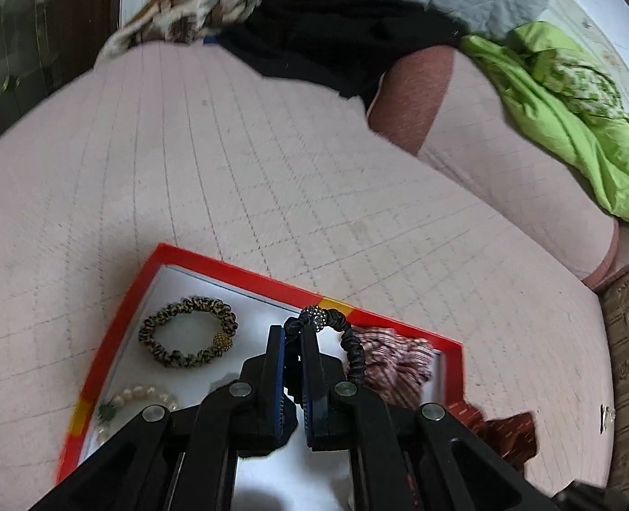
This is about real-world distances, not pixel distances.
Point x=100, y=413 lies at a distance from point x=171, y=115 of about 339 mm.
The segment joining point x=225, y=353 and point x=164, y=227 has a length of 122 mm.
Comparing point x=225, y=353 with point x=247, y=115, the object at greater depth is point x=247, y=115.
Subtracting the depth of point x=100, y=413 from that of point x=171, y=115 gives 180 mm.
